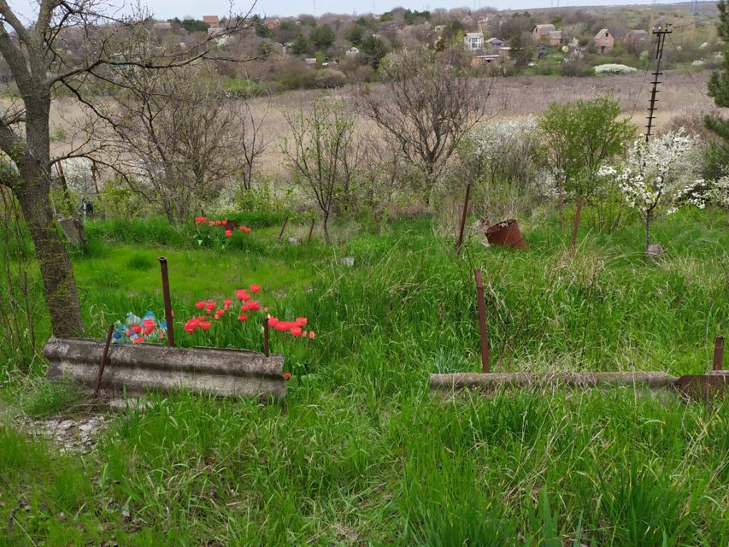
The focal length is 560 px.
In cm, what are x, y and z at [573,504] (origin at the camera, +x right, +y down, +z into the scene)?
(88, 98, 236)

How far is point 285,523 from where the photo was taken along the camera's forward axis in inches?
98.2

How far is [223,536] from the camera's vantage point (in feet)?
8.14

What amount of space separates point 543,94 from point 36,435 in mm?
33234

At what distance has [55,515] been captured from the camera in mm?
2547

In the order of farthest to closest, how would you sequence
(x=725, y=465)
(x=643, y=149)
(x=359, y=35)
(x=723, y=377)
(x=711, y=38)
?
(x=359, y=35)
(x=711, y=38)
(x=643, y=149)
(x=723, y=377)
(x=725, y=465)

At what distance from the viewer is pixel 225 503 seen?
2717 mm

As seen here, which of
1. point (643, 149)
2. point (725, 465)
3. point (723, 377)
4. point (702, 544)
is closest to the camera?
point (702, 544)

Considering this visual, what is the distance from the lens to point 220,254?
7.09m

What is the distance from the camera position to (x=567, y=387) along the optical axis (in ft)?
10.7

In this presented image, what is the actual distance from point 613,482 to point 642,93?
1328 inches

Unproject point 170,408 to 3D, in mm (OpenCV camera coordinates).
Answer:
(-1141, 792, 3301)

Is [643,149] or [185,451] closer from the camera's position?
[185,451]

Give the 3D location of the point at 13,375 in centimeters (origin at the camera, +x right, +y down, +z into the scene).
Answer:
(-256, 74, 410)

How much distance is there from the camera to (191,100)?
35.5ft

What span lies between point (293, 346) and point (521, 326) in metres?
1.84

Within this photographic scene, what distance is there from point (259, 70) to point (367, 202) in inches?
203

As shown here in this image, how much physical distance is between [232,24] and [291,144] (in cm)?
1777

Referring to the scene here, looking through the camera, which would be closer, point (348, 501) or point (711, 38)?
point (348, 501)

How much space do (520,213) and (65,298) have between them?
24.0ft

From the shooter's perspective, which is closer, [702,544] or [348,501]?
[702,544]

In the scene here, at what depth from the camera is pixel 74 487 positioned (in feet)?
8.68

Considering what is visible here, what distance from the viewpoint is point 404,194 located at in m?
11.7
